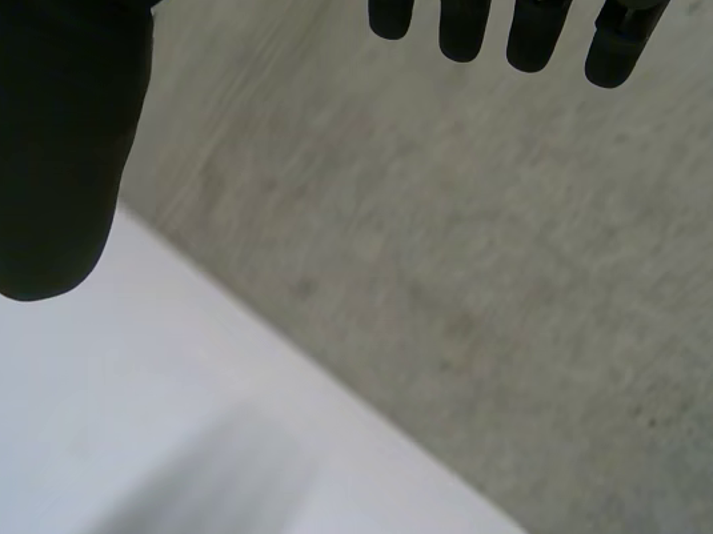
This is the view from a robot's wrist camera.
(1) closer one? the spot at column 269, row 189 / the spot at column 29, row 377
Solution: The spot at column 29, row 377
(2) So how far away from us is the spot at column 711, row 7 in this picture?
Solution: 0.541 m
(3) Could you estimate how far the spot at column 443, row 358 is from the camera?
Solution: 0.661 m
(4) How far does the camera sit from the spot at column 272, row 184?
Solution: 0.669 m
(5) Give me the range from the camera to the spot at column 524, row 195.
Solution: 0.611 m
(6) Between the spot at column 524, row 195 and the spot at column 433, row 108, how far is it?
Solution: 0.148 m
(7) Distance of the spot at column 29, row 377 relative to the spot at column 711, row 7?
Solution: 0.727 m
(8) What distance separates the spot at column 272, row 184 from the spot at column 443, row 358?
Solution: 0.308 m
